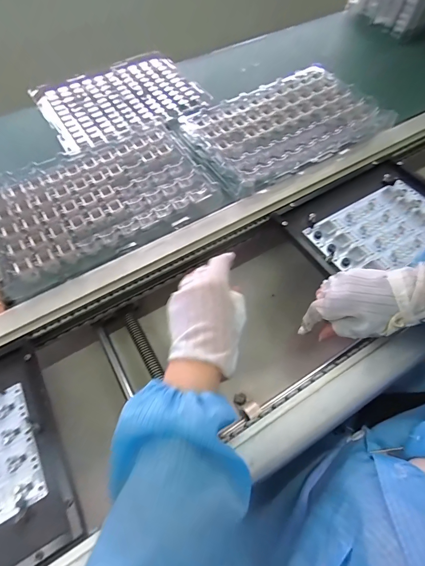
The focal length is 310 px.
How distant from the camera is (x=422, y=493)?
0.226 m

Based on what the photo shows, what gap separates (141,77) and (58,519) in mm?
763

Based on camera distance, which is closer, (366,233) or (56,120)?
(366,233)

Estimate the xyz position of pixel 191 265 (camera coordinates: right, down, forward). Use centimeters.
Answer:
(-3.2, -2.8, 49.2)

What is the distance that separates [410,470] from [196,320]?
21.7 centimetres

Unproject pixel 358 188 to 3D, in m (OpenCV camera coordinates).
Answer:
(0.250, -0.162, 0.534)

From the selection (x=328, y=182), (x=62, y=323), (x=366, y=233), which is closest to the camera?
(x=62, y=323)

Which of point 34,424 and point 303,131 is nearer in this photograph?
point 34,424

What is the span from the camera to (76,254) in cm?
44.9

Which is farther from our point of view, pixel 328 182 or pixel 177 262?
pixel 328 182

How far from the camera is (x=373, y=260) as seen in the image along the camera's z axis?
449 mm

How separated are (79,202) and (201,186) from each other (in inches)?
7.43

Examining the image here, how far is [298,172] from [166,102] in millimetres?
318

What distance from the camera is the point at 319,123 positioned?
568mm

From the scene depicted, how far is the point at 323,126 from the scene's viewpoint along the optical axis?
56.8cm

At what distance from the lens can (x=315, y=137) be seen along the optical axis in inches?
21.85

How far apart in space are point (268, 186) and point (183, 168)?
0.468 ft

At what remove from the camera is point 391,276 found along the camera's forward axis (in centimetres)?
35.7

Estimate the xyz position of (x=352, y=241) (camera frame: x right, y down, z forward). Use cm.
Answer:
(21.0, -6.2, 46.9)

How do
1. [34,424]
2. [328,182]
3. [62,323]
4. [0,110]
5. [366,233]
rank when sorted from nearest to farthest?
[34,424]
[62,323]
[366,233]
[328,182]
[0,110]

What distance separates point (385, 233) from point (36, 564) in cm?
57.2

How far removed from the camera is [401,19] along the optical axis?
83.5 centimetres

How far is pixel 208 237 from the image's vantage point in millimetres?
480
